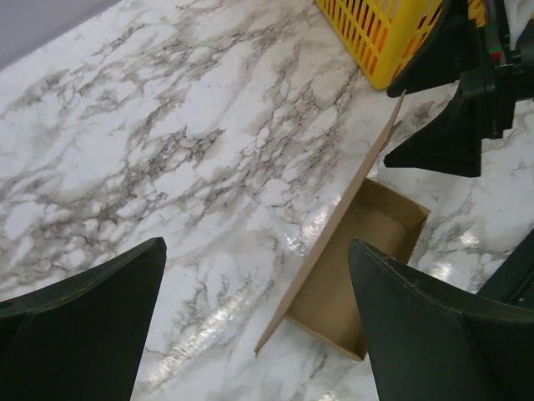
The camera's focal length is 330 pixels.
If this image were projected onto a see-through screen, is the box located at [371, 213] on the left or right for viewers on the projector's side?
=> right
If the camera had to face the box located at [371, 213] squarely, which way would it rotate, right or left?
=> right
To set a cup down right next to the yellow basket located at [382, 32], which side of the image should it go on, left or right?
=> right
